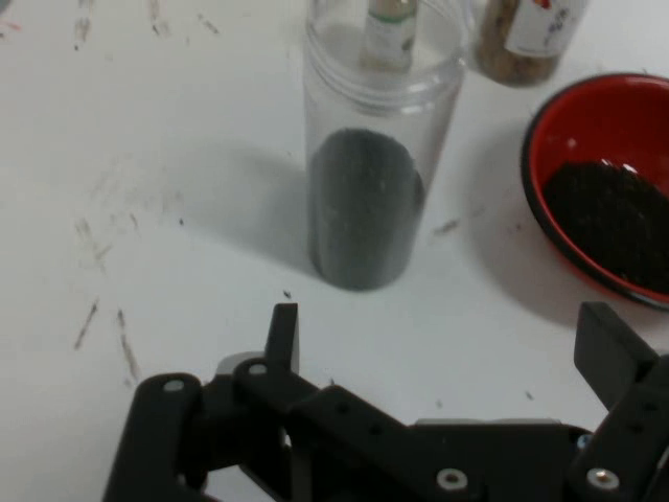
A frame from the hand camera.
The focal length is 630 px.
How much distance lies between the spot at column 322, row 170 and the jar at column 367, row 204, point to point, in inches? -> Roughly 1.0 inches
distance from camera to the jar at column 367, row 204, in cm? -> Roughly 28.9 centimetres
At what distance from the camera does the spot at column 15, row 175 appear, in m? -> Roughly 0.400 metres
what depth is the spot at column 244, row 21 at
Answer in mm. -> Roughly 471 millimetres
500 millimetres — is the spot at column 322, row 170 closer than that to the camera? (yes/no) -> Yes
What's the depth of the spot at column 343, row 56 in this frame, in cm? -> Roughly 22.3 centimetres
